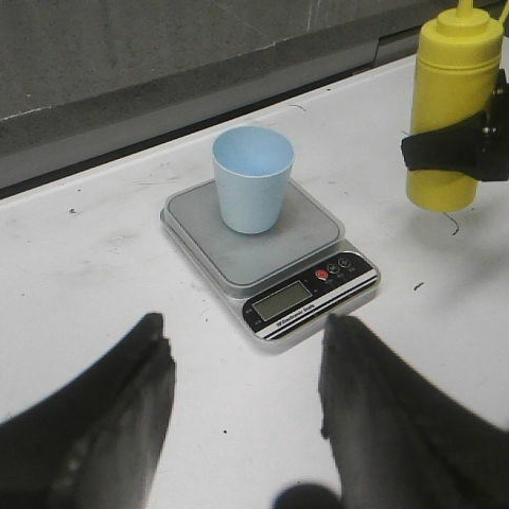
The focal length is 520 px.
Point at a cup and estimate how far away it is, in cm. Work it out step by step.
Location: (253, 156)
Edge pixels: (253, 126), (253, 233)
Span in pixels = 233 - 126 = 107 px
True span ≈ 10.1 cm
Distance from the camera = focal length × true span / span in pixels = 520 × 10.1 / 107 = 49.1 cm
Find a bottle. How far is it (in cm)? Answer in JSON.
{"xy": [460, 42], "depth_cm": 37.9}
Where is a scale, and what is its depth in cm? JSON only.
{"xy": [296, 273], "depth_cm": 49.0}
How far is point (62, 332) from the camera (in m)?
0.462
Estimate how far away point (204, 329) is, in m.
0.468
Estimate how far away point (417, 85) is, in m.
0.427
